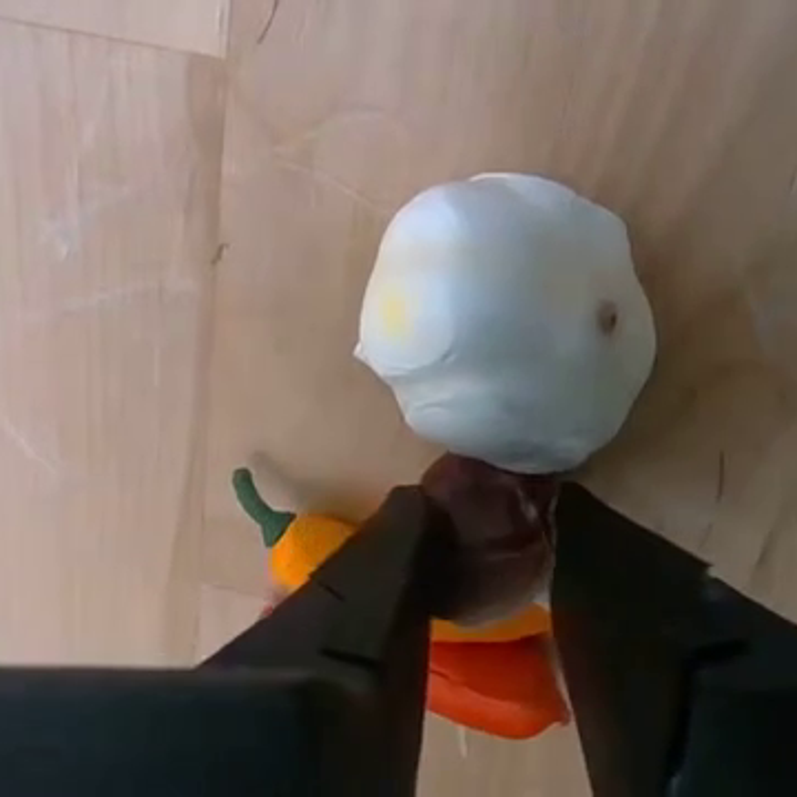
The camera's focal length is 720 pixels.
Q1. Verify: width of the white bulb at (x=505, y=313) > 0.07 metres? (Y/N)
A1. N

Q2. Give me the depth of the white bulb at (x=505, y=313). Answer in a sentence.
A2. I'd estimate 0.074 metres.

